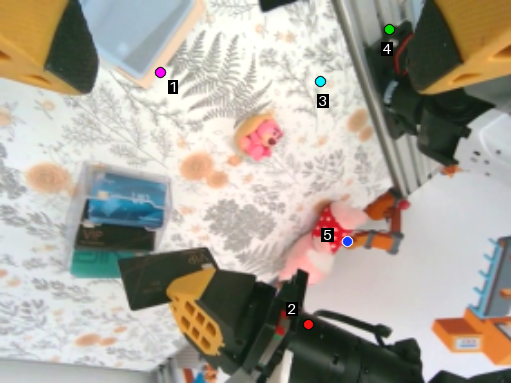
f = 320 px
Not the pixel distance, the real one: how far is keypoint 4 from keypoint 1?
31 centimetres
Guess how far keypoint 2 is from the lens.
24 centimetres
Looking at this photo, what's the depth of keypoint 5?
75 centimetres
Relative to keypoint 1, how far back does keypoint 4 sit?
8 centimetres
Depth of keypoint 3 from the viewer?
43 centimetres
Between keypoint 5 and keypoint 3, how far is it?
44 centimetres
